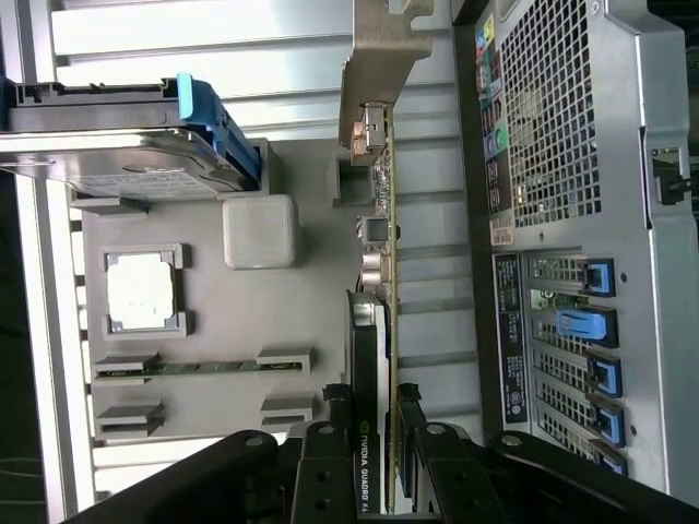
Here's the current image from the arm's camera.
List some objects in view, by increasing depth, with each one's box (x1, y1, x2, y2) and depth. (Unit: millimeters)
- white plastic box: [223, 195, 298, 270]; 169 mm
- metal computer case: [454, 0, 699, 503]; 172 mm

